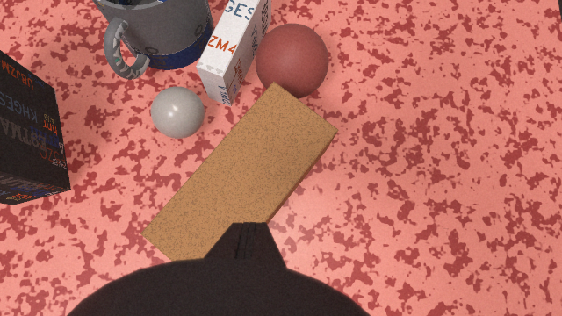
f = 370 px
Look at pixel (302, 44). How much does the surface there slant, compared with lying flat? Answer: 12°
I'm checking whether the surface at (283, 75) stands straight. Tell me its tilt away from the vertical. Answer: 41°
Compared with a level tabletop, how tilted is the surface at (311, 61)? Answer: 36°
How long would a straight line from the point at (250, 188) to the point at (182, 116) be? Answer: 78 mm
